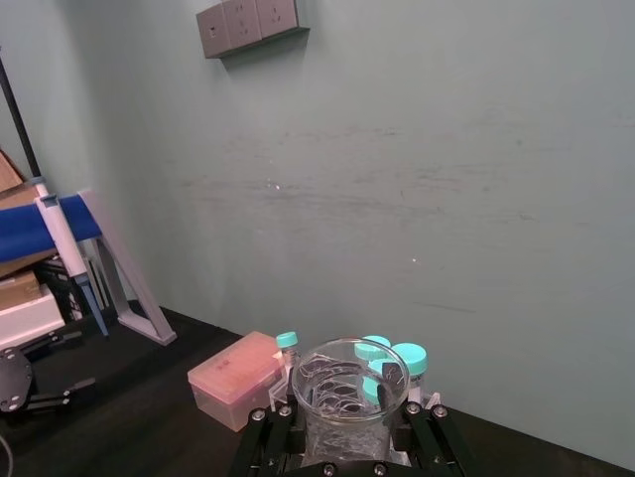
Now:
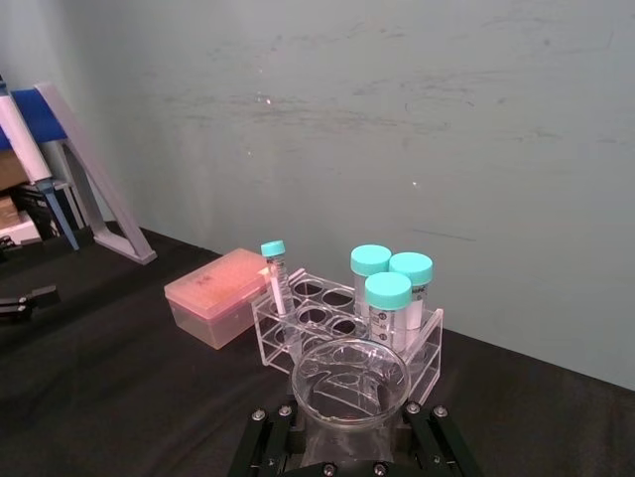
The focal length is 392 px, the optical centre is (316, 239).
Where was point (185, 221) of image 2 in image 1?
[199, 293]
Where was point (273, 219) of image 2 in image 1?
[283, 292]
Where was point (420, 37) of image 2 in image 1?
[410, 135]
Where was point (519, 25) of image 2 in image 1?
[494, 127]
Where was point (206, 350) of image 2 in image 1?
[226, 432]
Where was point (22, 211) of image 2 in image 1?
[42, 284]
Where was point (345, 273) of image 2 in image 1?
hidden
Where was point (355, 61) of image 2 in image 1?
[355, 154]
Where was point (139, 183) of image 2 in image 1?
[156, 258]
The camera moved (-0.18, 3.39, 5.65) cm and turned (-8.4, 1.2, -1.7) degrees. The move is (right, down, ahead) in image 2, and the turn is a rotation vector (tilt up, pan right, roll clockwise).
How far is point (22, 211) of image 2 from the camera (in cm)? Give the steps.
In image 1: (42, 284)
Lens distortion: small
Corrected for the turn = (42, 284) rotated by (8.4, -1.2, 1.7) degrees = (31, 218)
Shift in x = 31 - 22 = 9 px, too small to triangulate
Estimated depth ≈ 158.0 cm
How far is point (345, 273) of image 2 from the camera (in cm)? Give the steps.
In image 1: hidden, so can't triangulate
Estimated depth ≈ 86.8 cm
